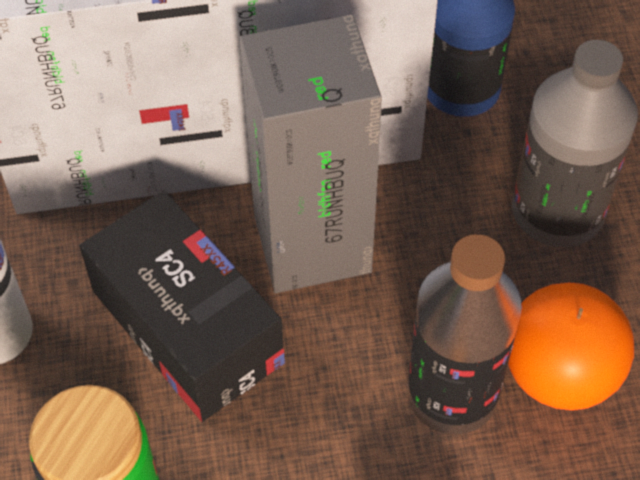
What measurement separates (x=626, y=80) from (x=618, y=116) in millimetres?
200

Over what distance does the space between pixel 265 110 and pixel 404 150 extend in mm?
237

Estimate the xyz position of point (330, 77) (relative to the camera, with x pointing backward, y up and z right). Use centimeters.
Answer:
(-78.4, 9.7, 0.6)

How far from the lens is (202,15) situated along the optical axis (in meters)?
0.829

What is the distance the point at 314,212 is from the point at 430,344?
0.127 m

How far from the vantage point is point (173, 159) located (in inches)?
37.42

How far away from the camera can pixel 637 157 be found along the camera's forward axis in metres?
1.002

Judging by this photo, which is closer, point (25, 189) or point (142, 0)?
point (142, 0)

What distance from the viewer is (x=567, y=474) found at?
2.839 feet

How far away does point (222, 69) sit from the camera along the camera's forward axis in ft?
2.874

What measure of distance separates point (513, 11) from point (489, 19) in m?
0.026

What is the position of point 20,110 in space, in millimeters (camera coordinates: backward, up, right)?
(-877, 86, -200)

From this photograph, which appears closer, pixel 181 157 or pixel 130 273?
pixel 130 273

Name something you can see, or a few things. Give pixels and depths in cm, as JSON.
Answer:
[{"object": "bottle", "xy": [574, 148], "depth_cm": 86.0}]

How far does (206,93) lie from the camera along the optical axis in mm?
894

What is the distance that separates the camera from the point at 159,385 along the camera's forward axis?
0.901 metres

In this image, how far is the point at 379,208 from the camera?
97.8 centimetres

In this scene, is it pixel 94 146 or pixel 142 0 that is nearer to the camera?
pixel 142 0
